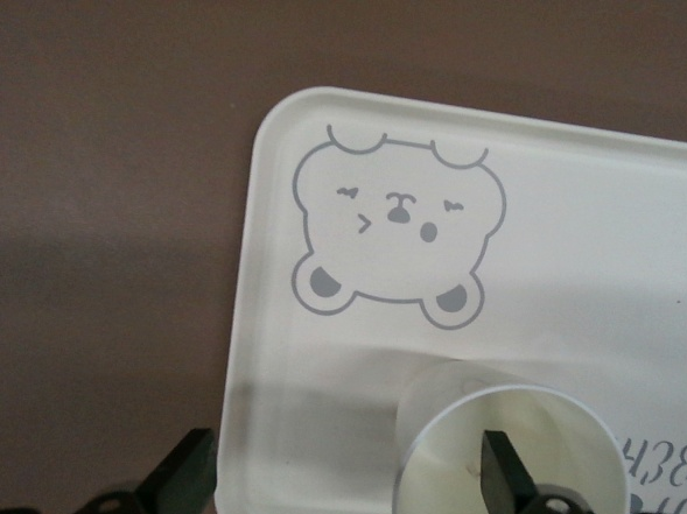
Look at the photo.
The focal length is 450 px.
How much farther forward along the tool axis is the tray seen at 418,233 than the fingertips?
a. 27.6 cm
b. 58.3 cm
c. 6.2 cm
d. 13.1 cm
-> c.
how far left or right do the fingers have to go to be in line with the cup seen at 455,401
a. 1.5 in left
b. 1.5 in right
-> b.
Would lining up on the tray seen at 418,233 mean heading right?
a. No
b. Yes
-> b.
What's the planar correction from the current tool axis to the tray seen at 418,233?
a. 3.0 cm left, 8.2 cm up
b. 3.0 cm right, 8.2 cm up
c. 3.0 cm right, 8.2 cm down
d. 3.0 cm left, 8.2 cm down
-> b.
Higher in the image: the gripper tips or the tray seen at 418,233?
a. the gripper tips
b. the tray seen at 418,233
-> b.
